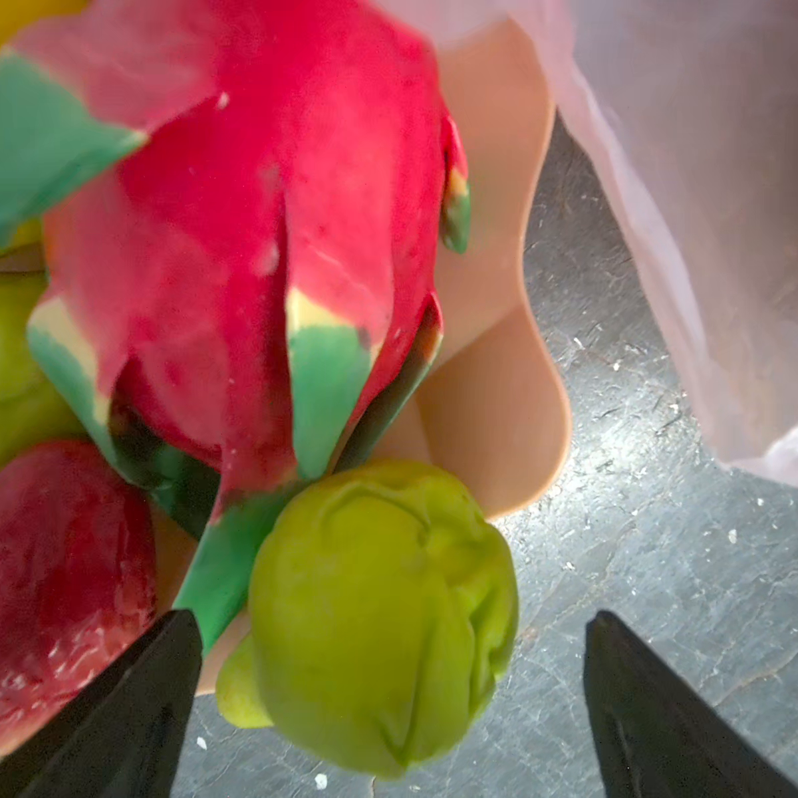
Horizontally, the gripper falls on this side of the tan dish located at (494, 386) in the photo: left
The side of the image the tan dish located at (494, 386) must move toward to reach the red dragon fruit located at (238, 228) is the left.
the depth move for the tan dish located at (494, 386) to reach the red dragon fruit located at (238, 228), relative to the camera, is closer
